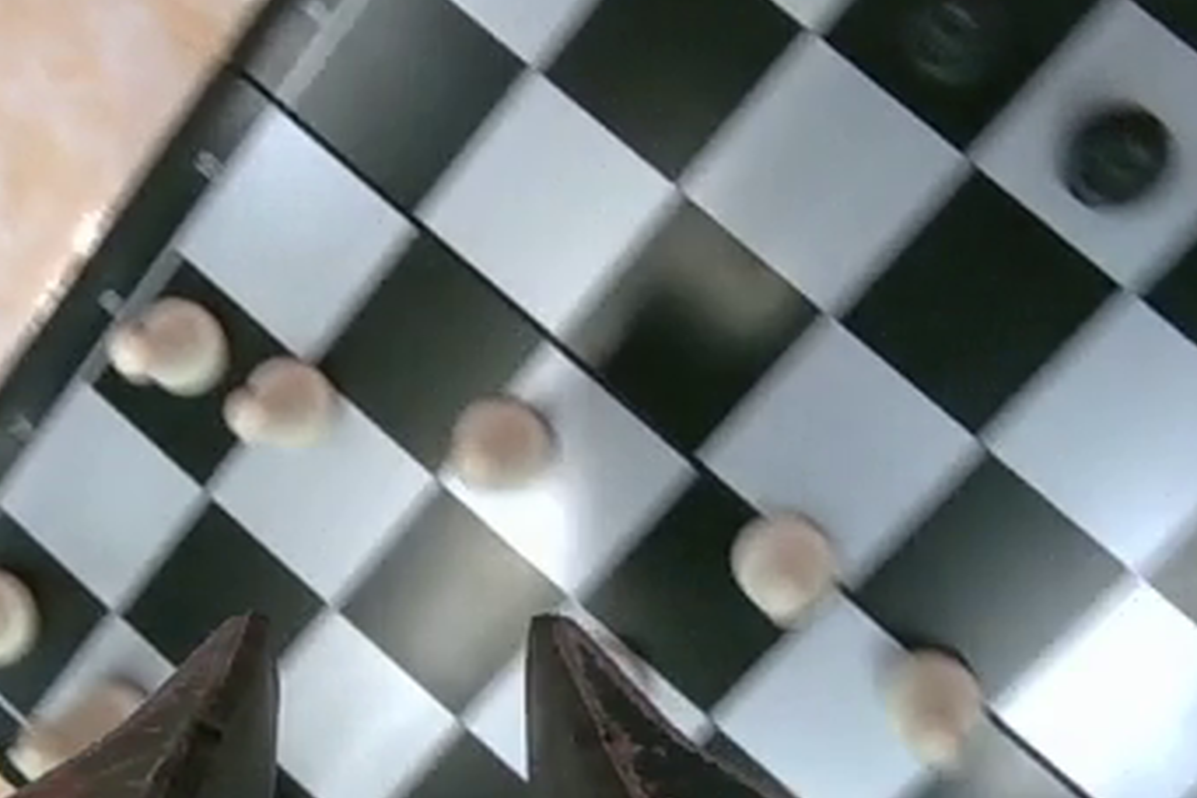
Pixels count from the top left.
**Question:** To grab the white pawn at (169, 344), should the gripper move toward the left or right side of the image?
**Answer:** left

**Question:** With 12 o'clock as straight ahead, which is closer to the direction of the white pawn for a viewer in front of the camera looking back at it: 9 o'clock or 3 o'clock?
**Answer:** 3 o'clock

